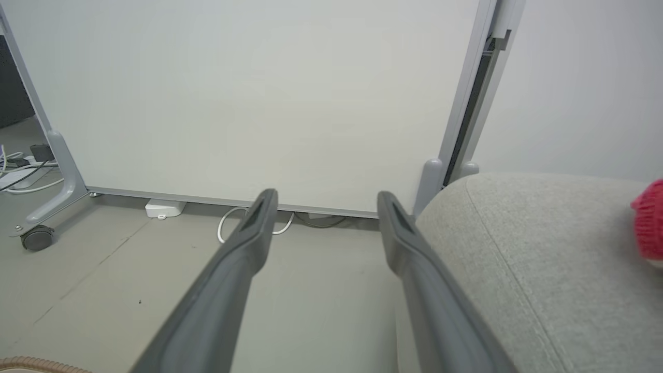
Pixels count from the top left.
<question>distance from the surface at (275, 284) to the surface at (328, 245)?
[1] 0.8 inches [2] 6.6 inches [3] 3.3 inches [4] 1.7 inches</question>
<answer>[2] 6.6 inches</answer>
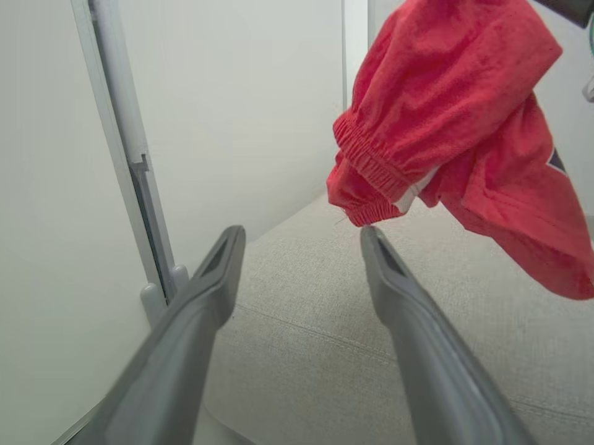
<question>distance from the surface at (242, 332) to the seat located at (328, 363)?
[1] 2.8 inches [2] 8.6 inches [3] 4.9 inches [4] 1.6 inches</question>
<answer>[3] 4.9 inches</answer>
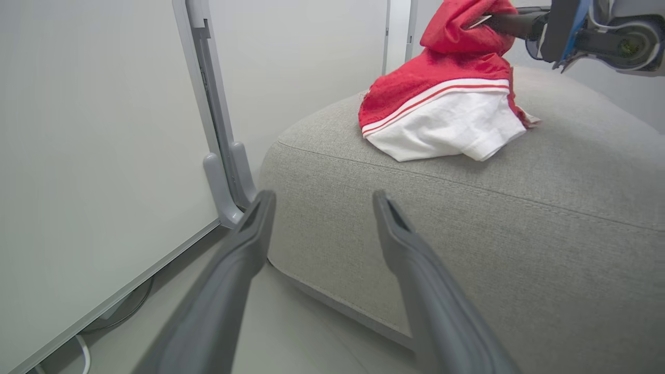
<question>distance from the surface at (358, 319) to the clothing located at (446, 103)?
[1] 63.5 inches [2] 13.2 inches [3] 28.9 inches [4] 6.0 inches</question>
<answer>[2] 13.2 inches</answer>
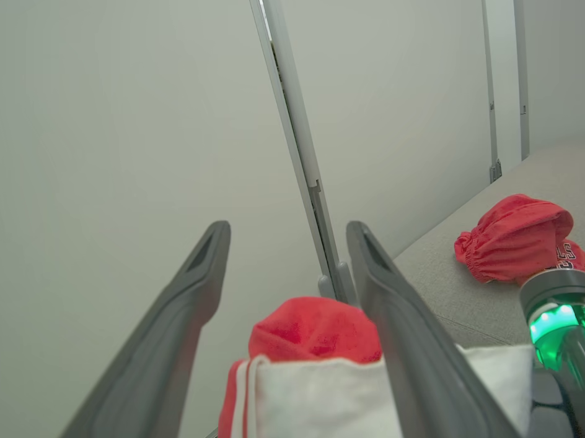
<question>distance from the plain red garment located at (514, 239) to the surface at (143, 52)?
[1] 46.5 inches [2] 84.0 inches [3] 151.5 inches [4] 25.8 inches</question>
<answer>[4] 25.8 inches</answer>
